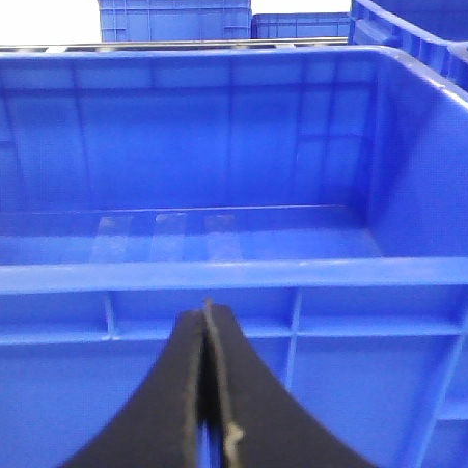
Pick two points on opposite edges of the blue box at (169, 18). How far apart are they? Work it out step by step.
True size ≈ 39.4 cm
Edge pixels: (101, 20), (250, 17)
Size in the image = √((250 − 101)² + (20 − 17)²) = 149 px
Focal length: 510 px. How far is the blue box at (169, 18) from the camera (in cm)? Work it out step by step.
Depth = focal length × true size / size in the image = 510 × 39.4 / 149 = 134.9 cm
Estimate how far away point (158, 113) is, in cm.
46.9
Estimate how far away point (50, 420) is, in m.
0.220
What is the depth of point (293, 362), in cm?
20.2
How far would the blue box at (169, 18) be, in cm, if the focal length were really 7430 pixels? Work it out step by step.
Depth = focal length × true size / size in the image = 7430 × 39.4 / 149 = 1964.7 cm
